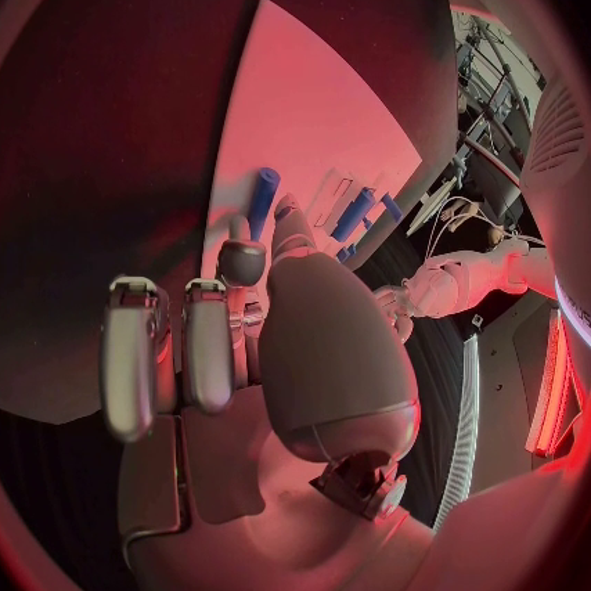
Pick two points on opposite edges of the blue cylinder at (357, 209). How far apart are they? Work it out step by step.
Physical span ~ 6.0 cm
Endpoints: (336, 238), (370, 192)
Apparent span = sqrt((370 - 336)**2 + (238 - 192)**2) = 57 px
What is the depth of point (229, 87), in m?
0.072
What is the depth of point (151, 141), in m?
0.070
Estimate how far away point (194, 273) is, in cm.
16.1
